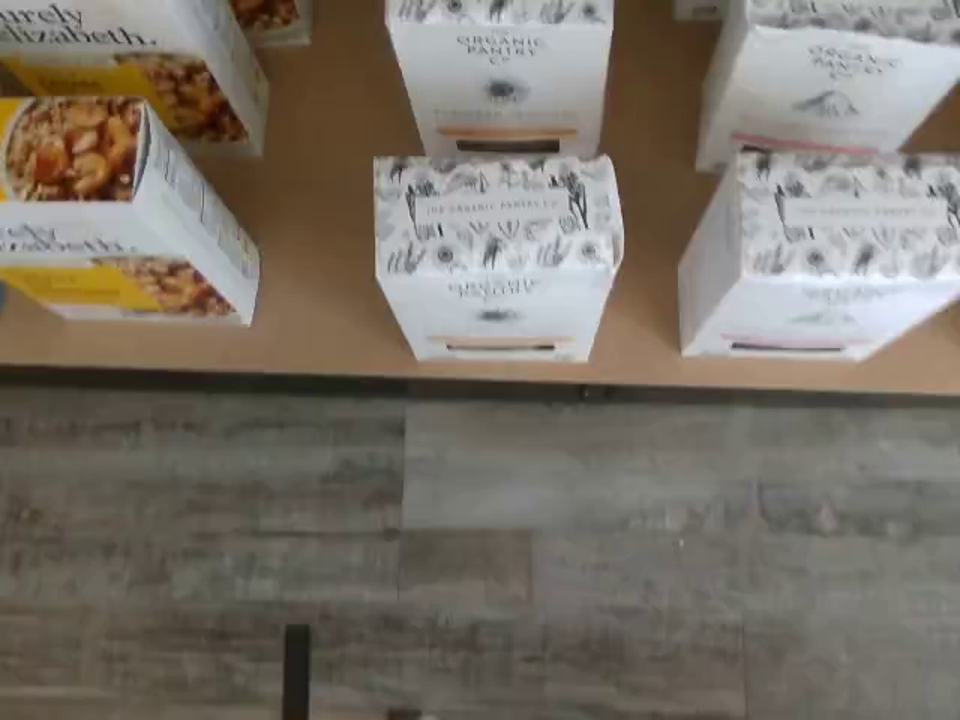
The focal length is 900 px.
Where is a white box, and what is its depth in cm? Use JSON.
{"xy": [501, 254], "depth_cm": 44.8}
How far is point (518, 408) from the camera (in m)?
0.692
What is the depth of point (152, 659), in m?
0.657
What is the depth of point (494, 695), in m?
0.643
